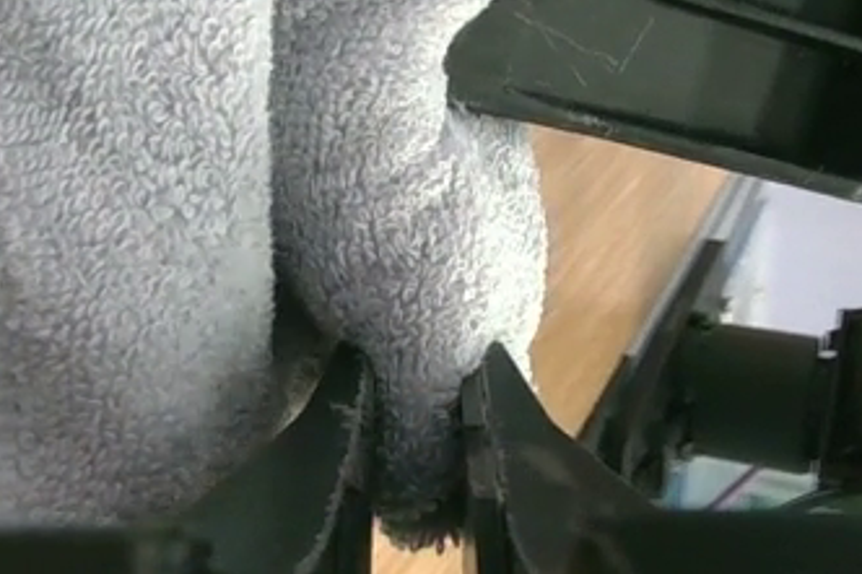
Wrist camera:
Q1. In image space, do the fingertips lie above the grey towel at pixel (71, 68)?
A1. No.

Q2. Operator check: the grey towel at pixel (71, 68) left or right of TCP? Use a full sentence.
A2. To center on the grey towel at pixel (71, 68), the arm must translate left.

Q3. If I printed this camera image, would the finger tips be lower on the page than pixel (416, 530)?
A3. No.

